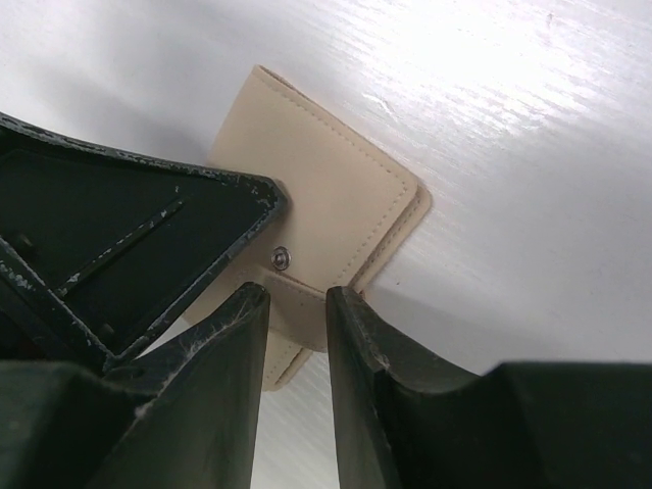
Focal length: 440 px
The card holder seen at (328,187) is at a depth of 16 cm.
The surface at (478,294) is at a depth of 15 cm.
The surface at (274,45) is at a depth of 16 cm.
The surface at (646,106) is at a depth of 12 cm.
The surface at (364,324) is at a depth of 10 cm.
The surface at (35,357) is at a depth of 9 cm.
